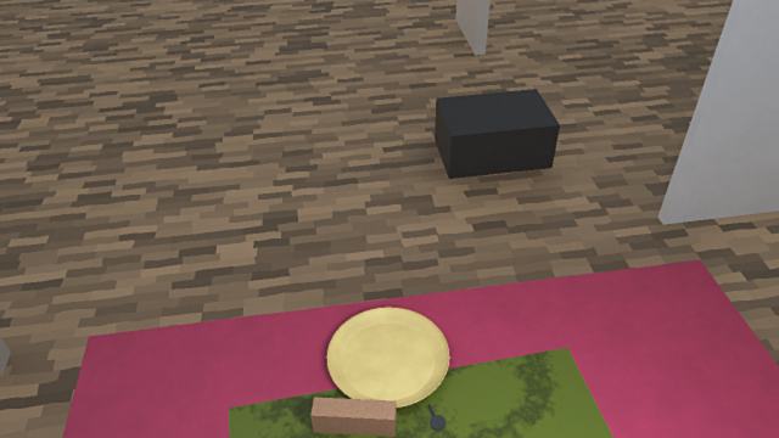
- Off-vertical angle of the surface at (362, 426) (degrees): 0
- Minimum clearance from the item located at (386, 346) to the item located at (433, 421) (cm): 1.5
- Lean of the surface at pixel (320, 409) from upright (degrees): 88
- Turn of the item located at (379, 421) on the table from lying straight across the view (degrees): 4
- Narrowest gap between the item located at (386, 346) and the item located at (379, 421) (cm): 0.7
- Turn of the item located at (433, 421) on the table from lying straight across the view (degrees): 50
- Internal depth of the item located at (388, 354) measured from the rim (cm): 1.8
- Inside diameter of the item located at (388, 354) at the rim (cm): 23.2
